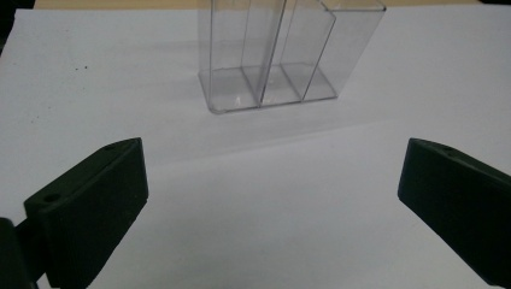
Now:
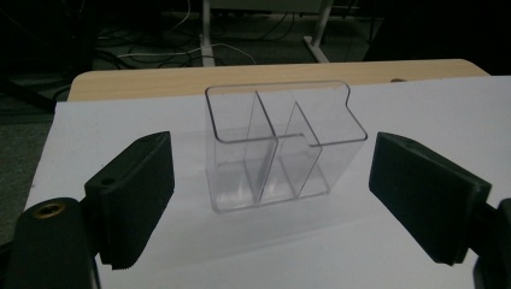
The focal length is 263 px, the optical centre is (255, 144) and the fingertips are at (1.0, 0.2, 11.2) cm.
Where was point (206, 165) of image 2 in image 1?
[199, 70]
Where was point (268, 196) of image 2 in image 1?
[270, 100]
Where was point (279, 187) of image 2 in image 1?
[281, 91]
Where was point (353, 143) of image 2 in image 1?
[371, 14]
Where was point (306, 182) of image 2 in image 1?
[310, 86]
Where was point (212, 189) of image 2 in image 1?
[208, 92]
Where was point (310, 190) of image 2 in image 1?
[315, 94]
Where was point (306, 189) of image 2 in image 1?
[311, 93]
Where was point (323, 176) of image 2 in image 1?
[328, 81]
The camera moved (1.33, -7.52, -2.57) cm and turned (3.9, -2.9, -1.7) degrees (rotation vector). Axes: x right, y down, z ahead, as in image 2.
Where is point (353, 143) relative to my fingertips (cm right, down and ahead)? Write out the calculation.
Same point in image 1: (371, 14)
Lens distortion: small
Corrected for the turn = (371, 14) rotated by (-3.9, 2.9, 1.7) degrees = (387, 36)
Disparity in y = 36 - 143 = -107 px
Pixels from centre = 36 - 144 = -108 px
Depth = (focal length × move down - pixels from centre × move ahead) / disparity = (263 × (-7.52) - (-108) × (-2.57)) / (-107) = (-1977.76 - 277.56) / (-107) = -2255.32 / (-107) = 21.1 cm
Right of the camera = (x - centre x) × depth / focal length = (353 - 255) × 21.1 / 263 = 7.9 cm
Down from the camera = (y - centre y) × depth / focal length = (143 - 144) × 21.1 / 263 = -0.1 cm
Offset = (right, down, depth) - fingertips = (7.9, -0.1, 21.1) - (1.0, 0.2, 11.2) = (6.9, -0.3, 9.9) cm
Is that point where the fingertips would close? no
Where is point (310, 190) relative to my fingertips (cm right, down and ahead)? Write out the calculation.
Same point in image 1: (315, 94)
Lens distortion: small
Corrected for the turn = (315, 94) rotated by (-3.9, 2.9, 1.7) degrees = (330, 114)
Disparity in y = 114 - 190 = -76 px
Pixels from centre = 114 - 144 = -30 px
Depth = (focal length × move down - pixels from centre × move ahead) / disparity = (263 × (-7.52) - (-30) × (-2.57)) / (-76) = (-1977.76 - 77.1) / (-76) = -2054.86 / (-76) = 27.0 cm
Right of the camera = (x - centre x) × depth / focal length = (310 - 255) × 27.0 / 263 = 5.6 cm
Down from the camera = (y - centre y) × depth / focal length = (190 - 144) × 27.0 / 263 = 4.7 cm
Offset = (right, down, depth) - fingertips = (5.6, 4.7, 27.0) - (1.0, 0.2, 11.2) = (4.6, 4.5, 15.8) cm
Is that point where the fingertips would close? no
